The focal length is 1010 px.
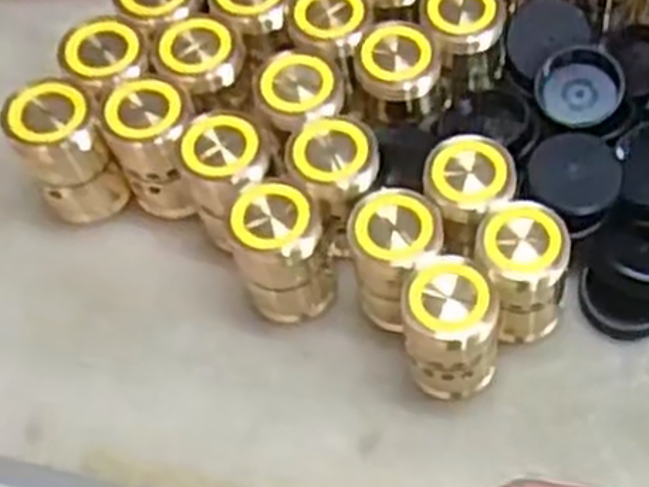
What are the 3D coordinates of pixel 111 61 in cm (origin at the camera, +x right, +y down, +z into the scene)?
(-9.1, -8.0, 47.8)

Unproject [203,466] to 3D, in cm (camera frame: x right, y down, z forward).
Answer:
(-4.9, 9.5, 44.4)

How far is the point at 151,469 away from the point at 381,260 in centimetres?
13.3

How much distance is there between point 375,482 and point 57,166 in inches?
7.81

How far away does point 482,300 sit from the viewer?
39.2cm

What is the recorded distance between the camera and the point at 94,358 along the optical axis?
0.472 metres

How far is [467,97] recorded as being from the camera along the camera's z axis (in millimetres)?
491

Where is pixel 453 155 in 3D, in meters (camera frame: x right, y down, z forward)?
(0.055, -0.037, 0.424)

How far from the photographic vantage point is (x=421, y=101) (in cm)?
47.4

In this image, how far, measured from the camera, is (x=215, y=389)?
45.8cm

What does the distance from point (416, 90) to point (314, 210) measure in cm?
8.3

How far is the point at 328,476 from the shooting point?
0.434m

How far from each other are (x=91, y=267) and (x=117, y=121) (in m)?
0.075

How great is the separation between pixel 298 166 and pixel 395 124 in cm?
6.4

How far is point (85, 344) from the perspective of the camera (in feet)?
1.564

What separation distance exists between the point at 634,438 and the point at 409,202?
0.140m

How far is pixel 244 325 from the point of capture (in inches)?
18.54

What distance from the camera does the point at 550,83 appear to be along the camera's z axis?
1.592 ft
